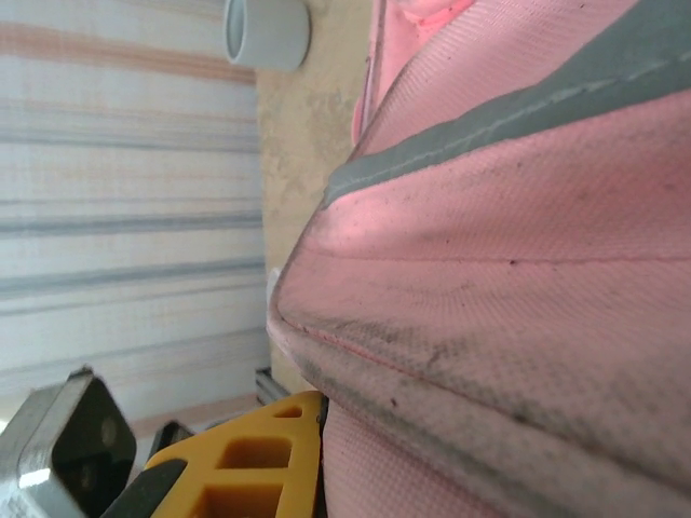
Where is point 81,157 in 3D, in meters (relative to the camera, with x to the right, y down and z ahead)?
(-0.351, -0.133, 0.551)

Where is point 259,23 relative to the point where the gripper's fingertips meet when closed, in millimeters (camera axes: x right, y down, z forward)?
(-87, -266, 318)

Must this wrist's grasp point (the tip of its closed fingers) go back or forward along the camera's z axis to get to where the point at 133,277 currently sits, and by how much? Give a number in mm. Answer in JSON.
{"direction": "forward", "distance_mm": 504}

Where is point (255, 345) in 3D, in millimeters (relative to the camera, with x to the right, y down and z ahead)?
(-153, 146, 699)

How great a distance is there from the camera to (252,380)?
2.303 ft

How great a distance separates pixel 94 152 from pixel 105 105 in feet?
0.214

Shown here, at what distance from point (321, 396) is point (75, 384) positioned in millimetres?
120

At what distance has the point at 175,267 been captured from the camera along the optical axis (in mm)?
625

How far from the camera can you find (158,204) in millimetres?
604

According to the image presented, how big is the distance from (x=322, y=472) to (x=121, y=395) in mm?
649

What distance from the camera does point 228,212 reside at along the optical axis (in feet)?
2.146

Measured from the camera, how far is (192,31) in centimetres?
60.1

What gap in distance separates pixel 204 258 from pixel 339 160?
0.321 m

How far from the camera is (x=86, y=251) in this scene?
56.6 cm

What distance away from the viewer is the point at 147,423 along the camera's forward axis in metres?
0.624

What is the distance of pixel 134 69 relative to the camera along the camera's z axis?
1.872 ft

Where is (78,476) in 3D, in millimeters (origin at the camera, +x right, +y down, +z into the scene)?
(-86, 70, 134)

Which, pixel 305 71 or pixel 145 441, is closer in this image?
pixel 305 71

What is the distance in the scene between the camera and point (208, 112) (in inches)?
24.57

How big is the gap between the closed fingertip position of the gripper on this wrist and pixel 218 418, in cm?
66.0

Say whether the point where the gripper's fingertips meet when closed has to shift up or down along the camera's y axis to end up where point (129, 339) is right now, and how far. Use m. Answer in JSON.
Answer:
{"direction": "down", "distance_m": 0.081}

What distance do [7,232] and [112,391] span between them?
0.251m

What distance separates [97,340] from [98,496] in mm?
516
